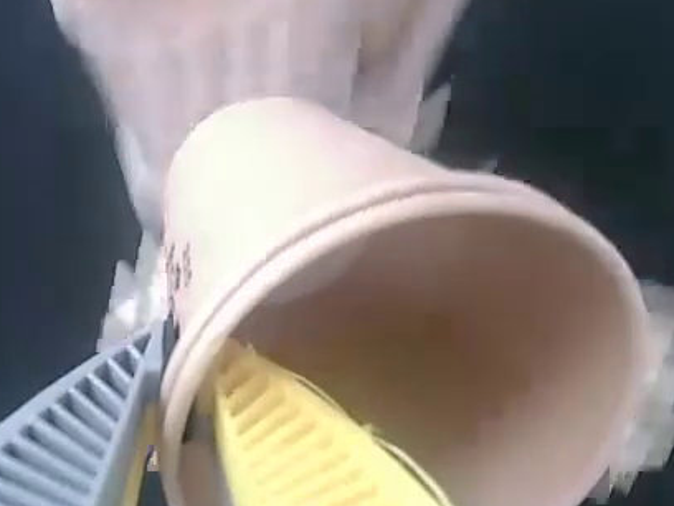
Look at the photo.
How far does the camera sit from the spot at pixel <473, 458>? I'd estimate 16.4 cm.
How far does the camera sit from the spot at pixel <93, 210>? I'd estimate 35.8 cm.
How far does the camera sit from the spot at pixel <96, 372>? I'd estimate 11.3 cm.
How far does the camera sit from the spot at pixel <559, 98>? I'd estimate 37.9 cm.
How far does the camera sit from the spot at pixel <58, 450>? I'd estimate 9.5 cm.
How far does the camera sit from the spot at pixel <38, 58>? I'd estimate 37.9 cm.
